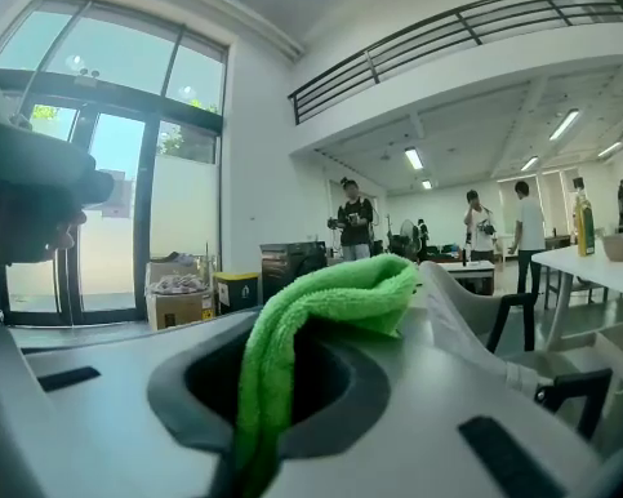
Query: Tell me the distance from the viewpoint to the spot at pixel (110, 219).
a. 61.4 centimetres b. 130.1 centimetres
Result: b
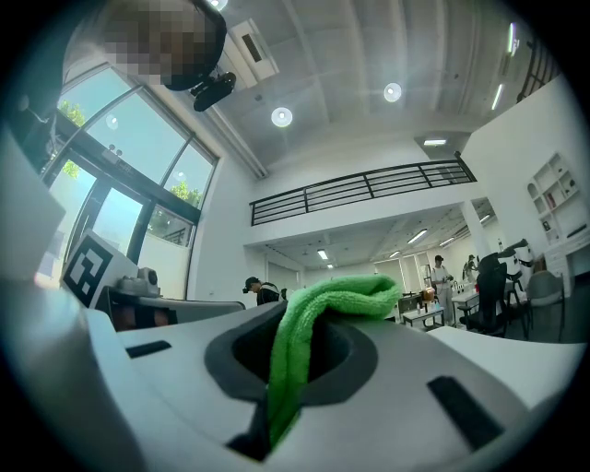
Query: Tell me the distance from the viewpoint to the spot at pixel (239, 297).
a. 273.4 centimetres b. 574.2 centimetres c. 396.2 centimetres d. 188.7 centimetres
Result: a
